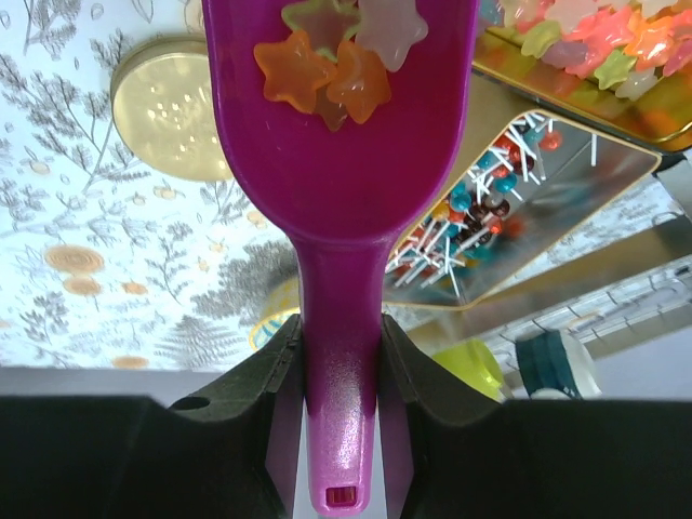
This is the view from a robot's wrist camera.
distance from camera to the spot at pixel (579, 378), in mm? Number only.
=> 443
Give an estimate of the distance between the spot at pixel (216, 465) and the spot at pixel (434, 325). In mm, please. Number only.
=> 350
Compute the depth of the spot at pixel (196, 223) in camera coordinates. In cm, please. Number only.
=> 30.1
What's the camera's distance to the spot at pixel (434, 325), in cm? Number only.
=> 38.6
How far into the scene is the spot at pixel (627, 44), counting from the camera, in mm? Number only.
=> 216
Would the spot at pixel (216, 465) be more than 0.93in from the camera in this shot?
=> Yes.
